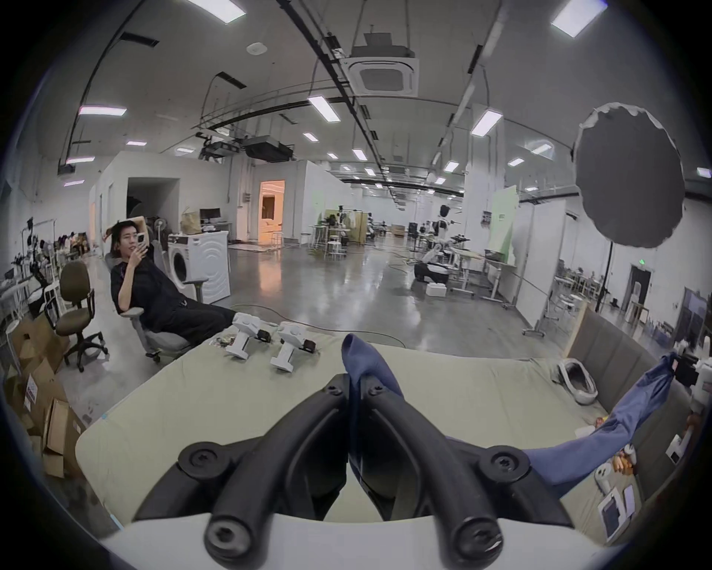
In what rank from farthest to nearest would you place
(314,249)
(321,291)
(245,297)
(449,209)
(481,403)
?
(314,249) > (449,209) > (321,291) > (245,297) > (481,403)

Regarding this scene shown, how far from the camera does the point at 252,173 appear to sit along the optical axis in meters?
6.41

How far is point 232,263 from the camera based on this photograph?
4187 millimetres

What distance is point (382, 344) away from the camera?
189.0 cm

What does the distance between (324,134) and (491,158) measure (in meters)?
5.38

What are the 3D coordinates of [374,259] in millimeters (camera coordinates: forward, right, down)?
(5707, 515, -732)

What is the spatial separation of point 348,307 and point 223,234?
1.77 m

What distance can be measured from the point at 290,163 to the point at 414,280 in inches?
226.79

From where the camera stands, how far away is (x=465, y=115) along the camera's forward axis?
4.19 m

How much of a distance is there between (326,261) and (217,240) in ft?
10.10

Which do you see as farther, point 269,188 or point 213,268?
point 269,188

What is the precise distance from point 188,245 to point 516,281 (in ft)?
15.44

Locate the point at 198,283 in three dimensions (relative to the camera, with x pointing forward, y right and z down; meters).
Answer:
(1.224, -1.113, -0.016)

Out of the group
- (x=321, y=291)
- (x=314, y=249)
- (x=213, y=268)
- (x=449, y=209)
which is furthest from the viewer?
(x=314, y=249)

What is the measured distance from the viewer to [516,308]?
289.0cm

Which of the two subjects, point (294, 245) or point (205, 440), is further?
point (294, 245)

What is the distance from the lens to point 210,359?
725mm

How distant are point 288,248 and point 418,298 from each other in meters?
4.54

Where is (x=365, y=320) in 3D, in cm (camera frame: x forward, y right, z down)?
(232.5, 11.1, 38.9)

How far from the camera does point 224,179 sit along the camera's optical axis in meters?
5.83

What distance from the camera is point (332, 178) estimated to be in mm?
7033

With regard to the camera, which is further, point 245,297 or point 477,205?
point 477,205

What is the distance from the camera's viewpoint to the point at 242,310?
7.193 feet
